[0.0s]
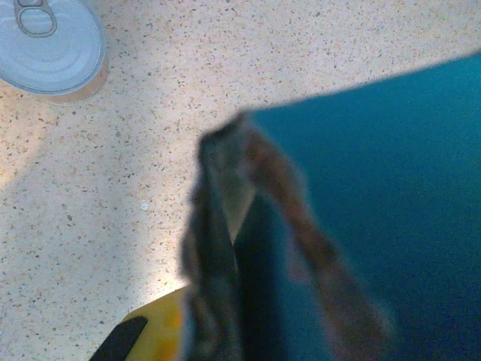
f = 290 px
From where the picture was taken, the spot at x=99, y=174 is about 0.263 m away.
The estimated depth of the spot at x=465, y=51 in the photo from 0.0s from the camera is 0.432 m.
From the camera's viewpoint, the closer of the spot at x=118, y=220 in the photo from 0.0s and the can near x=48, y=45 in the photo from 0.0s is the can near x=48, y=45 in the photo from 0.0s.
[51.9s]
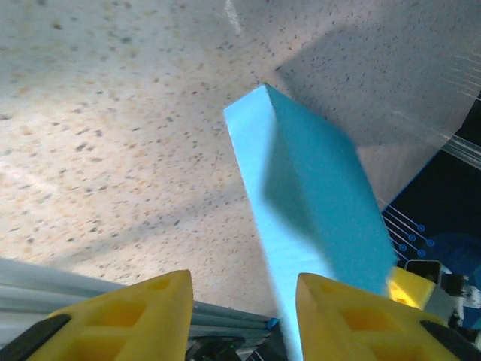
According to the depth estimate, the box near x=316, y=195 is 0.153 m from the camera.
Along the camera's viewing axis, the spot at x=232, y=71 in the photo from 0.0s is 0.300 m out.
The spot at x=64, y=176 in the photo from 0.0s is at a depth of 0.253 m.
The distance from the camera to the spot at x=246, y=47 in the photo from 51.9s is 0.167 m.
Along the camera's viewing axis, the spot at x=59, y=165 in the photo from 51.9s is 0.137 m out.
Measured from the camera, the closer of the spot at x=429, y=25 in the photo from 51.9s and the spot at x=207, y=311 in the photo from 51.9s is the spot at x=429, y=25 in the photo from 51.9s.
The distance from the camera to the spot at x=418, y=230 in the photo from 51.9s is 0.775 m.
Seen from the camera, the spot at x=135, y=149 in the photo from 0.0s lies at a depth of 0.273 m.
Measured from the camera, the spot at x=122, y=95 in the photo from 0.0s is 0.264 m away.
